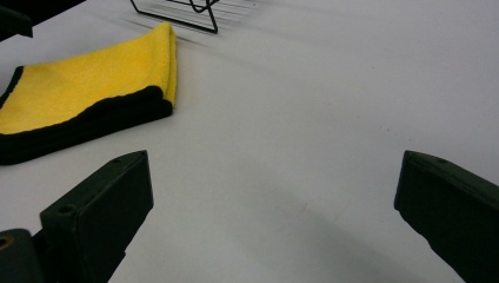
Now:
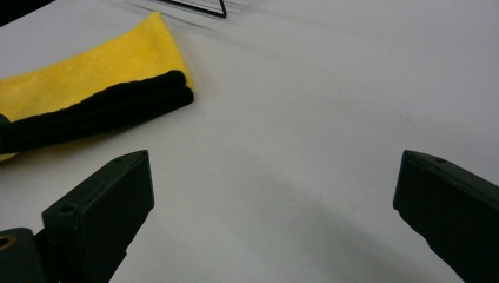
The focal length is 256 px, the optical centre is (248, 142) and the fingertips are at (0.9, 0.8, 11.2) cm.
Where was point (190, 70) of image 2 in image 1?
[180, 82]
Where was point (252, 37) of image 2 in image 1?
[241, 51]
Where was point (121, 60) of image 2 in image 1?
[123, 63]
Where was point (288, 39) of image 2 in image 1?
[276, 53]
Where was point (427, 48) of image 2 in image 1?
[408, 62]
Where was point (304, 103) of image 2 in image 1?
[289, 114]
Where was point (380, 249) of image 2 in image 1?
[368, 253]
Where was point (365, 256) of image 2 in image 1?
[353, 260]
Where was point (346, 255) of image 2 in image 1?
[335, 259]
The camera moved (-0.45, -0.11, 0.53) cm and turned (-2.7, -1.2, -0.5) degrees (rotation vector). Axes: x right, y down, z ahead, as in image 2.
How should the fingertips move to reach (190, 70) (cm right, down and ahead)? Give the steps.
Match in image 1: (180, 82)
Lens distortion: small
Corrected for the turn = (180, 82) rotated by (2.7, 1.2, 0.5) degrees = (185, 69)
Disparity in x = 185 − 190 = -5 px, too small to triangulate
Depth ≈ 25.6 cm
Right of the camera = (x − centre x) × depth / focal length = (190 − 248) × 25.6 / 256 = -5.8 cm
Down from the camera = (y − centre y) × depth / focal length = (70 − 142) × 25.6 / 256 = -7.2 cm
Offset = (right, down, depth) − fingertips = (-5.8, -7.2, 25.6) − (0.9, 0.8, 11.2) = (-6.7, -8.0, 14.4) cm
If I closed now, would that point be between the fingertips? no
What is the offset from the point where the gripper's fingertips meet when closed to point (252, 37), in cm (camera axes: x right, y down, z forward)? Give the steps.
Match in image 1: (241, 51)
Lens distortion: small
Corrected for the turn = (241, 51) rotated by (2.7, 1.2, 0.5) degrees = (247, 37)
Disparity in x = 247 − 252 = -5 px, too small to triangulate
Depth ≈ 27.0 cm
Right of the camera = (x − centre x) × depth / focal length = (252 − 248) × 27.0 / 256 = 0.4 cm
Down from the camera = (y − centre y) × depth / focal length = (37 − 142) × 27.0 / 256 = -11.1 cm
Offset = (right, down, depth) − fingertips = (0.4, -11.1, 27.0) − (0.9, 0.8, 11.2) = (-0.5, -11.9, 15.8) cm
If I closed now, would that point be between the fingertips? no
